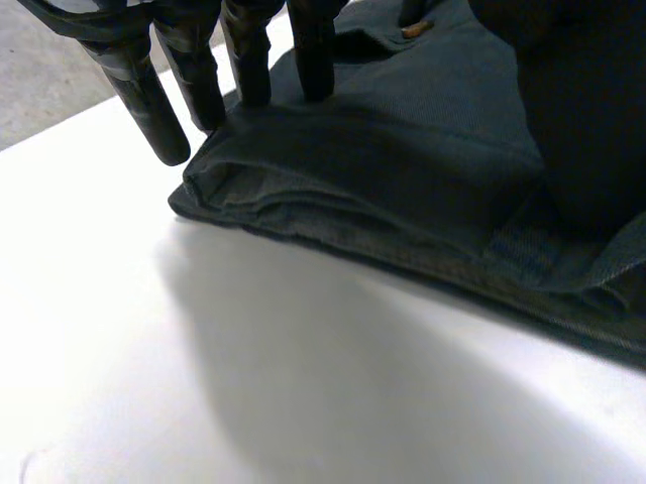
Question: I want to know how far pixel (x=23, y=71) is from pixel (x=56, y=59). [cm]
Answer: 3.8

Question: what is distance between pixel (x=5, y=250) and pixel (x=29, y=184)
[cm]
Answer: 10.6

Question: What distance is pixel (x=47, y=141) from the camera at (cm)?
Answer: 46.2

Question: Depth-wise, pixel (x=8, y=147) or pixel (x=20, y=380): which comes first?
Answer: pixel (x=20, y=380)

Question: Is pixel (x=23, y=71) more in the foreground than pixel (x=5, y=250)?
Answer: No.

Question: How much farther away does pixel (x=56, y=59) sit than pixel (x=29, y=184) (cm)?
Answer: 9.0

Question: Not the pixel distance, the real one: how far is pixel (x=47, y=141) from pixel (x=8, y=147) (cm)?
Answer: 6.0

